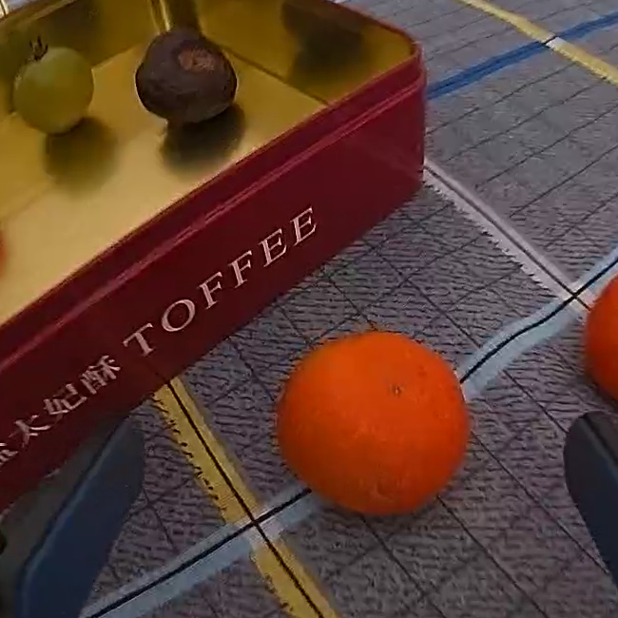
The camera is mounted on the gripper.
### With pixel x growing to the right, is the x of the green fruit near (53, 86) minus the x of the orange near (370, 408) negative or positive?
negative

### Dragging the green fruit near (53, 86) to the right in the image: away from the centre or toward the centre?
toward the centre

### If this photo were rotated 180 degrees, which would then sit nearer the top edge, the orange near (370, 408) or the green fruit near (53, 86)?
the orange

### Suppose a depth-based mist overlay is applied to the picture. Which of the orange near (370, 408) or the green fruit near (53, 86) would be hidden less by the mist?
the orange

